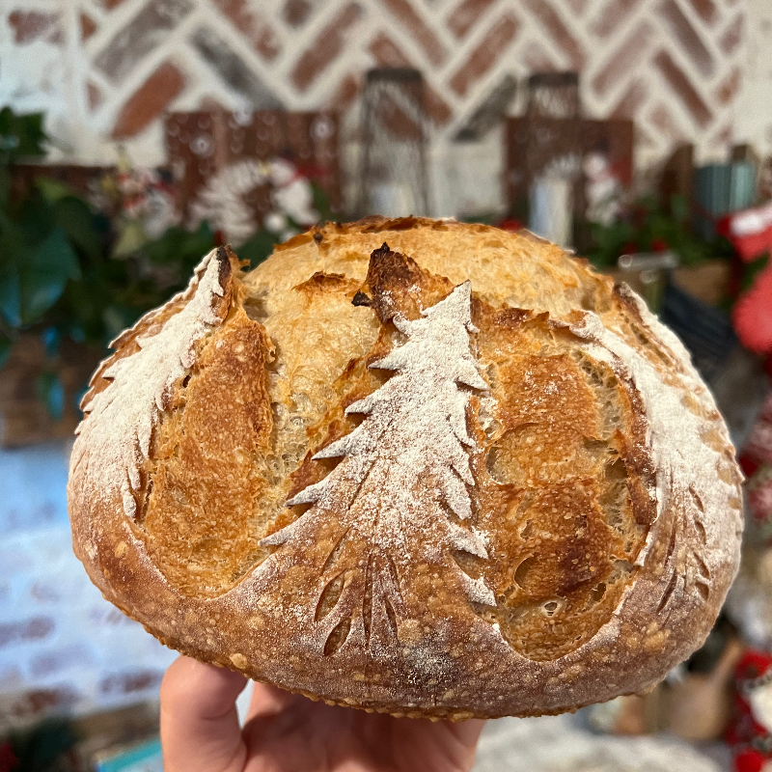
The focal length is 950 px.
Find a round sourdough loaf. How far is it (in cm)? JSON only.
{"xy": [411, 474], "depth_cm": 29.5}
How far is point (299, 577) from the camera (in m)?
0.296
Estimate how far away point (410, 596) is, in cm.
29.3
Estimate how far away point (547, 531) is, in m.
0.299
